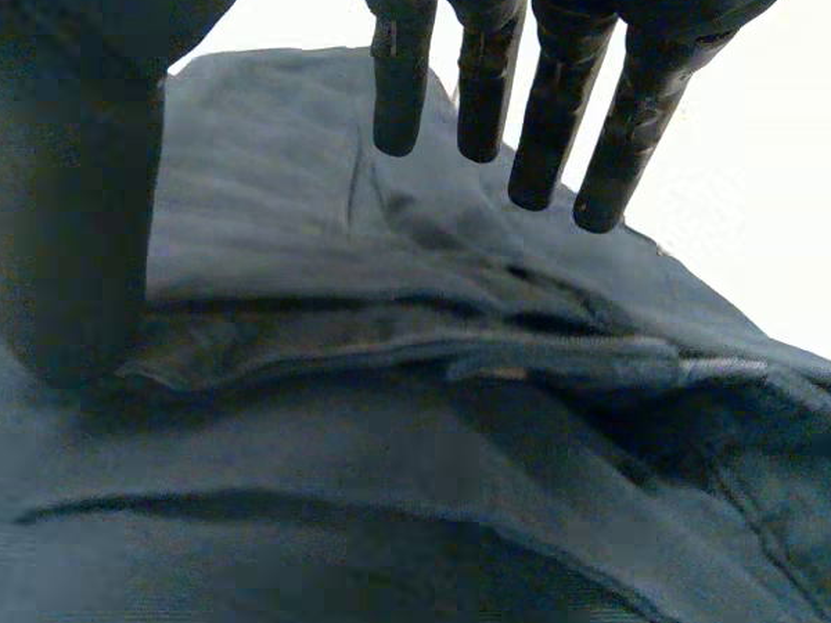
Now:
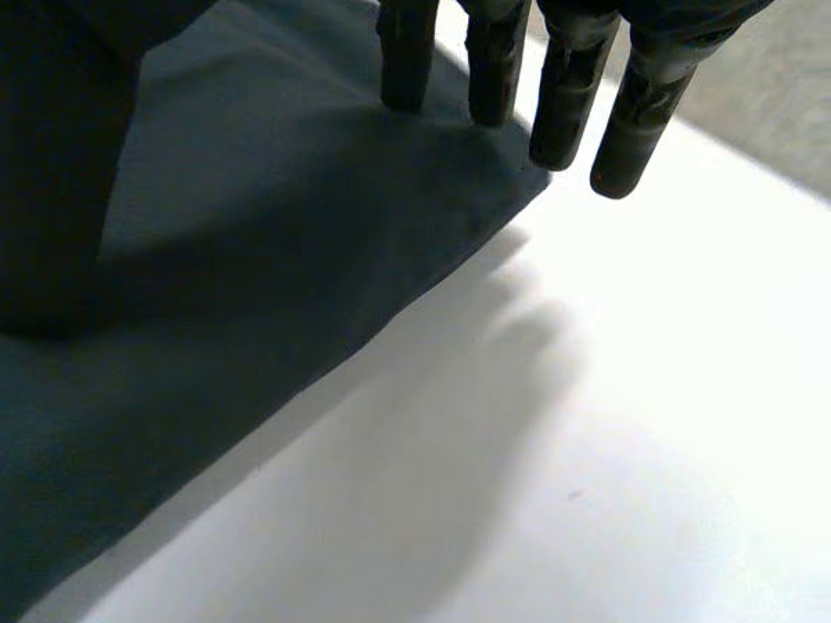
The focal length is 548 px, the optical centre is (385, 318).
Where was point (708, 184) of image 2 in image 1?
out of view
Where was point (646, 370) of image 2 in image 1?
out of view
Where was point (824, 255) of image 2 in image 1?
out of view
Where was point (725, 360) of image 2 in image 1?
out of view
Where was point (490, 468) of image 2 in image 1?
out of view
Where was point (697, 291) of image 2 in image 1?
out of view
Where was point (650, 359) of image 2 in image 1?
out of view
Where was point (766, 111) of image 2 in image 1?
out of view
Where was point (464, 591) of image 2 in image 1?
out of view
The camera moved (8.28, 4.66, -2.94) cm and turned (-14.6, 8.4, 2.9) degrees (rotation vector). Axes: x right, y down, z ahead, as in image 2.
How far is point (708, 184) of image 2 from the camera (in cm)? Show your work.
Match in image 1: out of view, so can't triangulate
Depth by eye ≈ 47.2 cm
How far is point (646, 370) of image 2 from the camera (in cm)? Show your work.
Match in image 1: out of view, so can't triangulate
Depth by eye ≈ 32.5 cm
